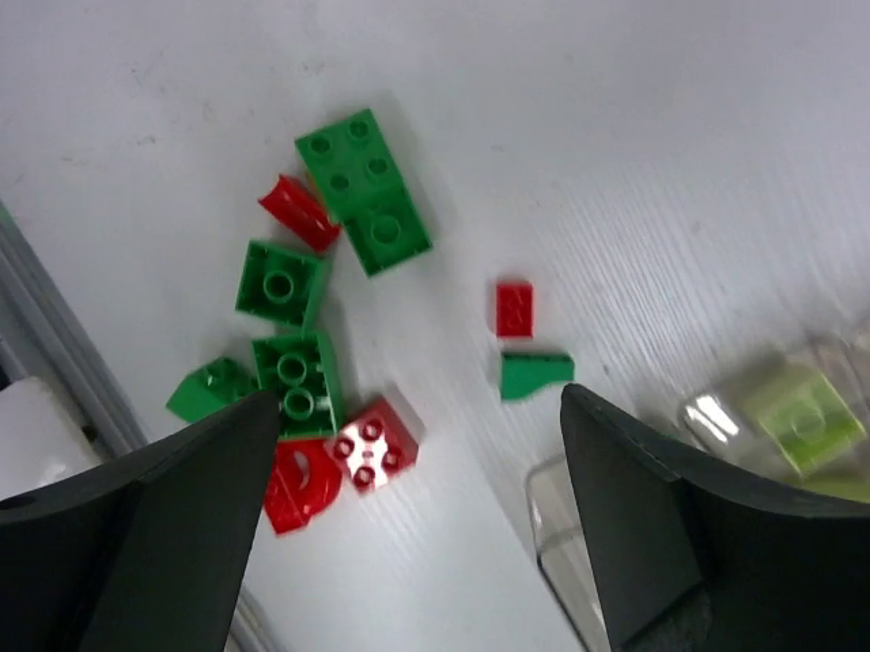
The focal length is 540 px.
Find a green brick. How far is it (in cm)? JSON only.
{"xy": [294, 363], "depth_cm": 24.0}
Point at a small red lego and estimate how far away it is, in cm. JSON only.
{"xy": [294, 207], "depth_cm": 22.8}
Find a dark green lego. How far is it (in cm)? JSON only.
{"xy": [219, 383], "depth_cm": 23.5}
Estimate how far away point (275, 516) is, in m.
0.25
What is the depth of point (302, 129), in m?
0.23
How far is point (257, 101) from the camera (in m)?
0.23
